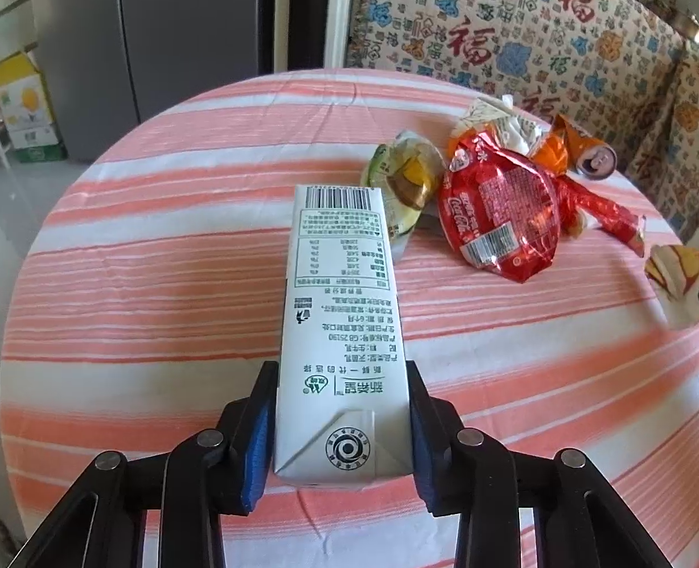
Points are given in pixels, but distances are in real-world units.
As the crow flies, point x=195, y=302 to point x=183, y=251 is 41 millimeters.
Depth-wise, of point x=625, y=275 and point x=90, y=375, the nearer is point x=90, y=375.
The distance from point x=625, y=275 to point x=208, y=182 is 363 millimeters.
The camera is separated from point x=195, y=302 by 182 millimeters.
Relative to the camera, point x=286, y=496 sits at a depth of 124 millimeters.
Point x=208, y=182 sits 248 millimeters from the camera.
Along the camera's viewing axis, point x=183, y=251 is 201 millimeters out.
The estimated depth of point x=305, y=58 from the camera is 798 millimeters.
